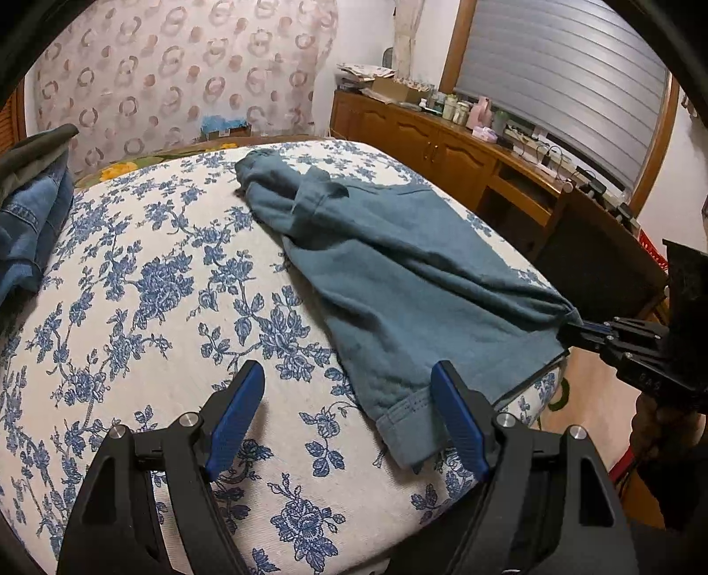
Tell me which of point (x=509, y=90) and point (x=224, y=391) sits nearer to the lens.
point (x=224, y=391)
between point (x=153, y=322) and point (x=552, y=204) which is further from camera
point (x=552, y=204)
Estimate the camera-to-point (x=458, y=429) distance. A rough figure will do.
roughly 0.08 m
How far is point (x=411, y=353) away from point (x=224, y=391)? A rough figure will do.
roughly 0.09 m
